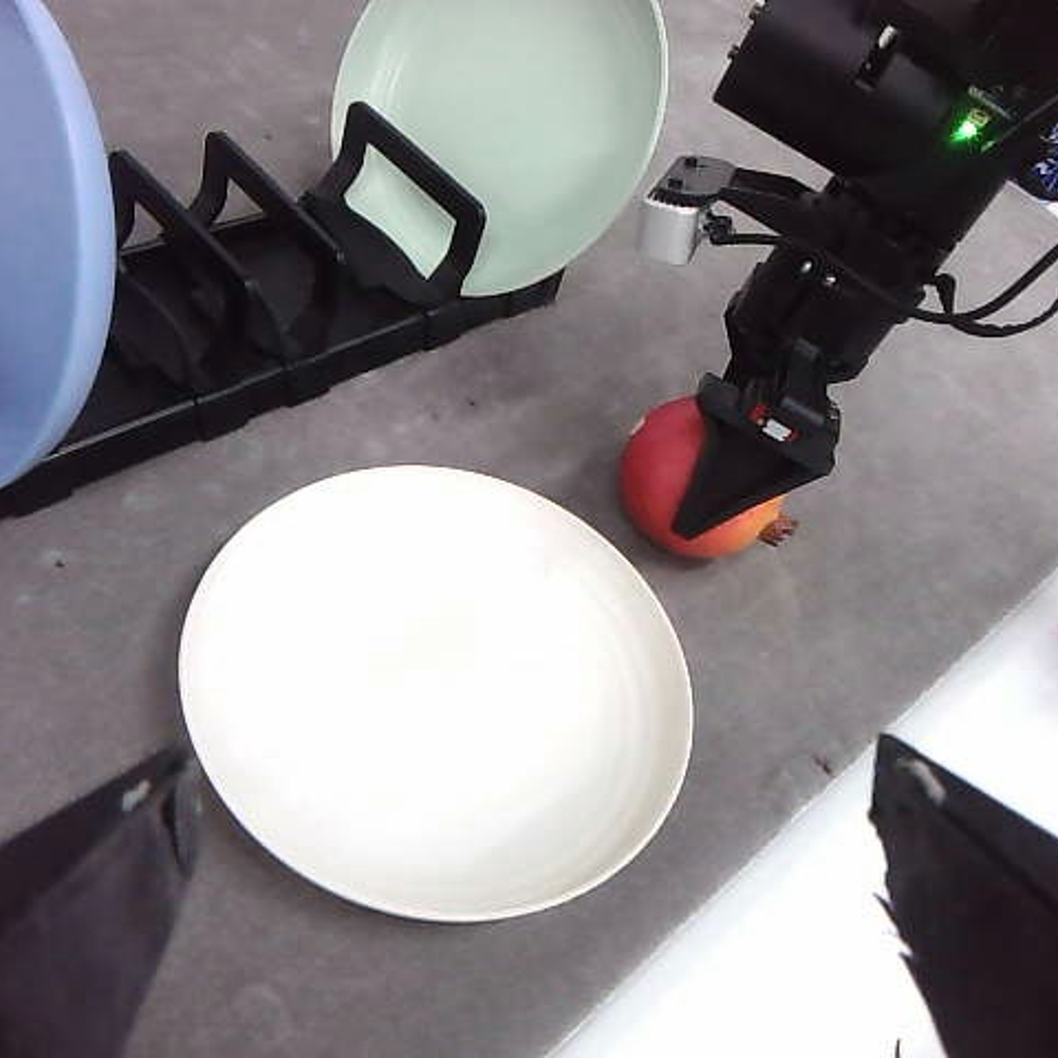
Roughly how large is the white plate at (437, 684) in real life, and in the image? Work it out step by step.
Physical size ≈ 20.3 cm
Edge pixels: (181, 694), (688, 694)
Apparent size = 688 - 181 = 507 px
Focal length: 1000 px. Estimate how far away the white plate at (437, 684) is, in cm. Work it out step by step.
Depth = focal length × physical size / apparent size = 1000 × 20.3 / 507 = 40.0 cm
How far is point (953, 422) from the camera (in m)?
0.644
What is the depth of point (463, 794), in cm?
38.9
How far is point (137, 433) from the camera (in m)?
0.437
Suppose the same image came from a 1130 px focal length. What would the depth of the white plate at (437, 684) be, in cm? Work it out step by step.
Depth = focal length × physical size / apparent size = 1130 × 20.3 / 507 = 45.2 cm
